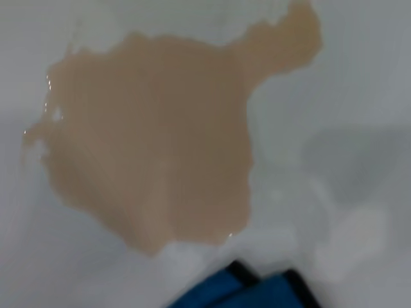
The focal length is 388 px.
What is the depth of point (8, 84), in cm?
24.4
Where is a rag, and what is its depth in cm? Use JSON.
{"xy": [243, 289], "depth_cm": 23.1}
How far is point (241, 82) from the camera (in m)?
0.25
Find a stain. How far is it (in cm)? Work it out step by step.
Pixel: (153, 135)
Endpoints: (162, 37), (202, 242)
Size in pixels = √((202 - 162)² + (242 - 37)²) = 209 px
Real size ≈ 13.3 cm
Depth = focal length × real size / size in pixels = 388 × 13.3 / 209 = 24.7 cm
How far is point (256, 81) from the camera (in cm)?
25.2
